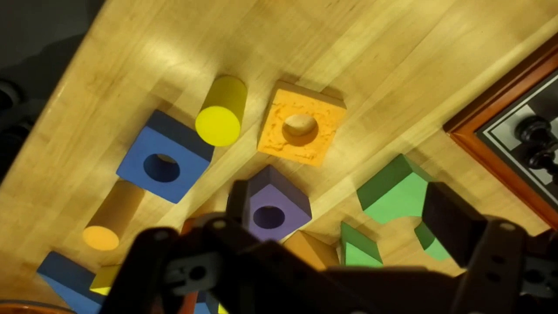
In standard image pixel coordinates, would the check x(the tan square block located at x=326, y=127) < x(the blue square block located at x=191, y=170) pass? Answer: no
If crop_x is updated from the blue square block located at x=191, y=170's center x to the tan square block located at x=326, y=127's center x, does the crop move toward the right or left? Answer: right
If a waterline drawn on the image rose steadily from its bottom edge, which of the purple square block located at x=293, y=213 or the tan square block located at x=326, y=127 would it reach last? Answer: the tan square block
In OpenGL-style texture coordinates with v = 0 at the bottom of the image, which has the smaller v, the blue square block located at x=191, y=170 or the yellow cylinder located at x=222, y=112? Answer: the blue square block
